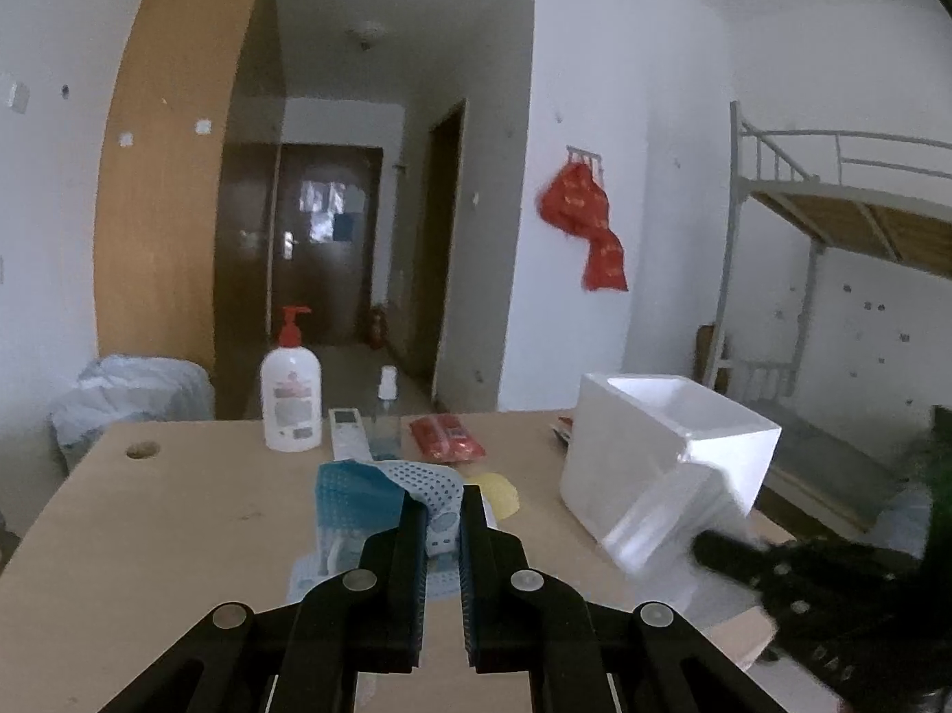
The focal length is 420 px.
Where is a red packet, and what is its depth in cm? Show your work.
Position in the image: (446, 438)
Opposite edges: (415, 442), (473, 436)
Apparent size = sqrt((473 - 415)^2 + (442 - 436)^2) = 58 px
Actual size ≈ 8.2 cm
Depth = focal length * actual size / apparent size = 420 * 8.2 / 58 = 59.4 cm
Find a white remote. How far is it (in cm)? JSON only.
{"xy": [346, 430], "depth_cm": 60.2}
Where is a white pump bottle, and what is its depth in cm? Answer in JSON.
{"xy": [292, 402], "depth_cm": 53.2}
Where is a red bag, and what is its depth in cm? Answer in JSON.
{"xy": [589, 221], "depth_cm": 165.8}
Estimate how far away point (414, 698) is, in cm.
23.5
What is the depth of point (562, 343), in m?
1.964
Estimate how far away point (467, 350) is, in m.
2.272
